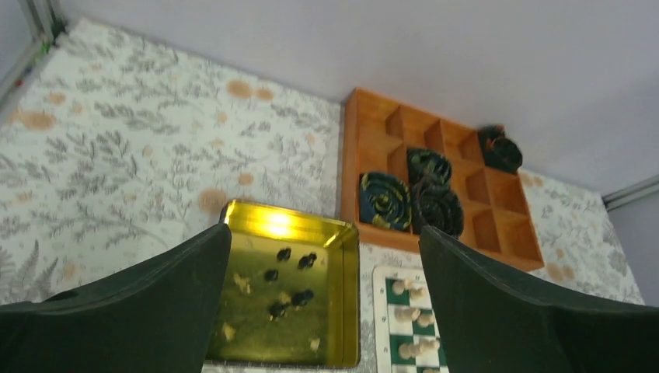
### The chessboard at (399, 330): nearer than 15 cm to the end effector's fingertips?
nope

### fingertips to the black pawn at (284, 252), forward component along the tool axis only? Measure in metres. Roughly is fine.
0.13 m

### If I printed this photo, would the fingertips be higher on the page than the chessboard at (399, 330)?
yep

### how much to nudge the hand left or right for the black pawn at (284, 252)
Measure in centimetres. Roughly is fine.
6 cm left

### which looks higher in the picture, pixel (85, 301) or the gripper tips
the gripper tips

